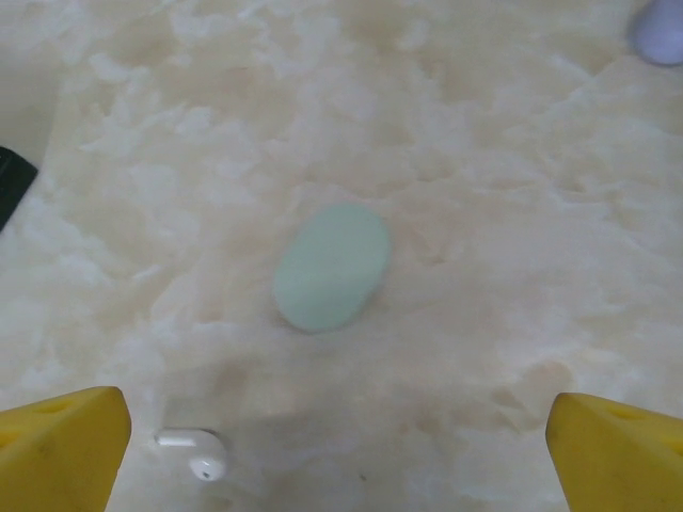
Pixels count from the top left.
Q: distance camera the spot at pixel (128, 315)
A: around 195 millimetres
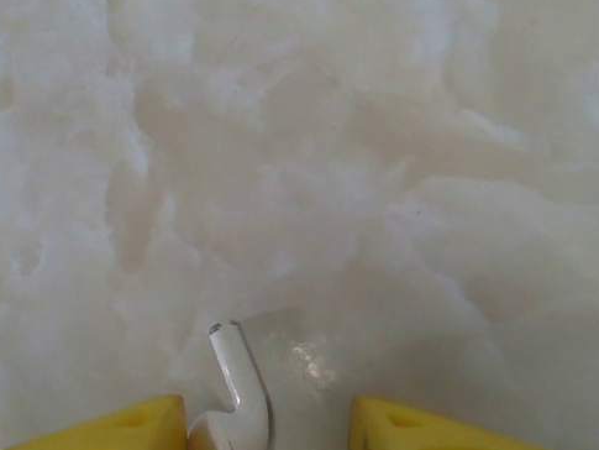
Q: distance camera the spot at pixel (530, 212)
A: around 104 millimetres
